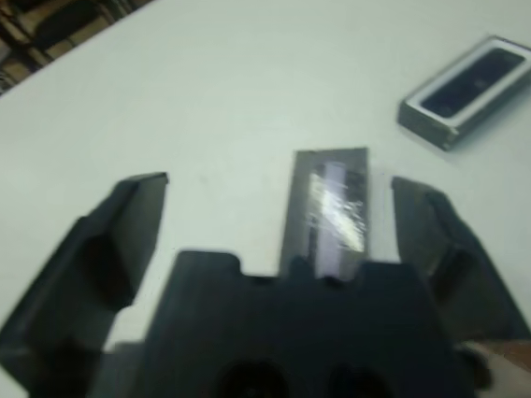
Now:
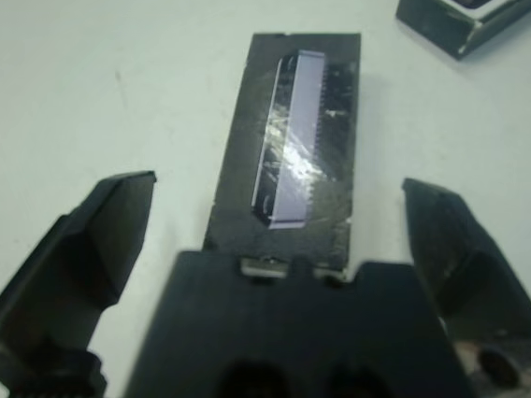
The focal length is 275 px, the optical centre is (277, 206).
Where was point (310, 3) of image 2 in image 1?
[333, 116]
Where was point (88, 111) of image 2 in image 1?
[185, 204]
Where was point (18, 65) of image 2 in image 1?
[131, 171]
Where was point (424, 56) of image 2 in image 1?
[420, 150]
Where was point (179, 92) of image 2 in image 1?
[246, 187]
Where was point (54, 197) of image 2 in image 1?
[167, 266]
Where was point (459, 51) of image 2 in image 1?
[445, 147]
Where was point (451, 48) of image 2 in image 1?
[439, 144]
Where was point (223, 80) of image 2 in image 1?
[276, 177]
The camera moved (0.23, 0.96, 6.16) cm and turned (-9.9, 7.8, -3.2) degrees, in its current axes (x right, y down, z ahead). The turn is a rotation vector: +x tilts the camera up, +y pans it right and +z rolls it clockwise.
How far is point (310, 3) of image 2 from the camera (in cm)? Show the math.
In image 1: (333, 116)
Lens distortion: small
Without the rotation = (333, 116) rotated by (9.9, -7.8, 3.2) degrees = (304, 65)
Parallax in y = 65 − 3 = 62 px
Pixels from centre = 65 − 206 = -141 px
Depth = (focal length × move down − pixels from centre × move ahead) ÷ parallax = (275 × 0.96 − (-141) × 6.16) ÷ 62 = (264 − (-868.56)) ÷ 62 = 1132.56 ÷ 62 = 18.3 cm
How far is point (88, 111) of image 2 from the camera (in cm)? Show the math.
In image 1: (185, 204)
Lens distortion: small
Without the rotation = (185, 204) rotated by (9.9, -7.8, 3.2) degrees = (140, 148)
Parallax in x = 140 − 88 = 52 px
Pixels from centre = 140 − 277 = -137 px
Depth = (focal length × move right − pixels from centre × move ahead) ÷ parallax = (275 × 0.23 − (-137) × 6.16) ÷ 52 = (63.25 − (-843.92)) ÷ 52 = 907.17 ÷ 52 = 17.4 cm
